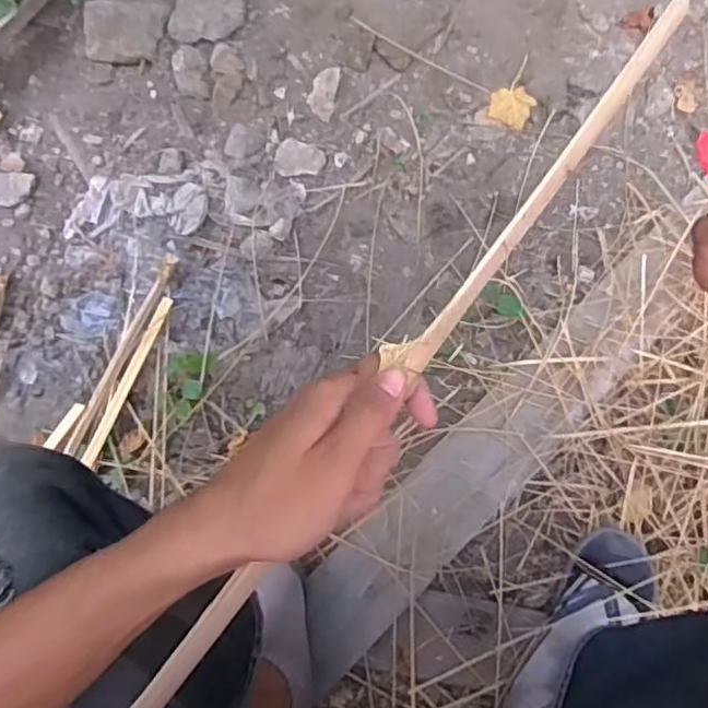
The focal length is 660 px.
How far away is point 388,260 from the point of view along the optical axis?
895 millimetres

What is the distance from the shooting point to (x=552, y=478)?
2.645ft

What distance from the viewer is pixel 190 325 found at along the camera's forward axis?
35.40 inches

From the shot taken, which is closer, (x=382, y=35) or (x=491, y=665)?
(x=491, y=665)

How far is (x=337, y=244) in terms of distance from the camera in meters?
0.92

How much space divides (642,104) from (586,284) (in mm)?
291

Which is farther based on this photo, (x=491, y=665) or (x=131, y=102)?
(x=131, y=102)

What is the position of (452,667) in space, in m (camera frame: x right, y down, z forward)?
(0.119, 0.356, 0.751)

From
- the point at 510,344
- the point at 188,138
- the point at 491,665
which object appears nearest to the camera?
the point at 491,665

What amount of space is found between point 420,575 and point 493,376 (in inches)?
10.29

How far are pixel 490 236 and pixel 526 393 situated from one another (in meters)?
0.23

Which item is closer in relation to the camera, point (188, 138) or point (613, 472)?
point (613, 472)

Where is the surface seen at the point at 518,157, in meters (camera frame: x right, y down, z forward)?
(0.241, -0.283, 0.911)

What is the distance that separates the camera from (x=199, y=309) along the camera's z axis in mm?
904

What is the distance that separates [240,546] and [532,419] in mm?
576

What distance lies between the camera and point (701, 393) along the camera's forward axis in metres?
0.79

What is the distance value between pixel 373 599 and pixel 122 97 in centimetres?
77.3

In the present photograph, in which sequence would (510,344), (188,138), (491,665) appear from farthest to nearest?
(188,138) → (510,344) → (491,665)

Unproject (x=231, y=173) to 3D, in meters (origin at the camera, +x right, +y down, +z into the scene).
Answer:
(-0.162, -0.252, 0.925)

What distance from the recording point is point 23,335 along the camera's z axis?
91.7cm

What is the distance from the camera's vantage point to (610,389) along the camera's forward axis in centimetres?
81.7

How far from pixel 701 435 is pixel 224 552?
0.68 meters

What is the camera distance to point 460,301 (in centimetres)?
34.3
